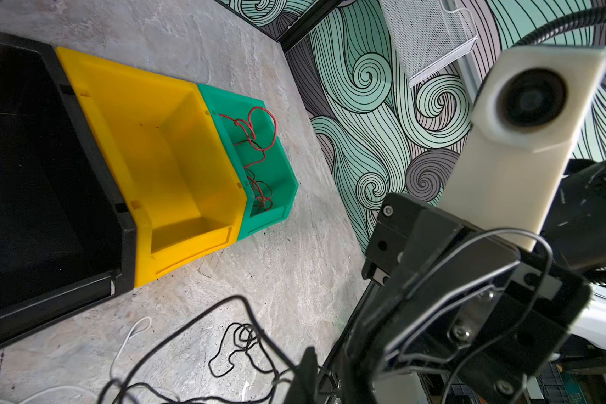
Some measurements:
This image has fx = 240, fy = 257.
Query: How far is the black plastic bin at pixel (62, 220) laterally from where the fingertips are?
Result: Left: 0.23 m
Query: How distant is the yellow bin at pixel (147, 116) from the gripper fingertips?
Result: ~0.33 m
Query: how far from the green bin at pixel (273, 172) are the gripper tips right now
Result: ~0.34 m
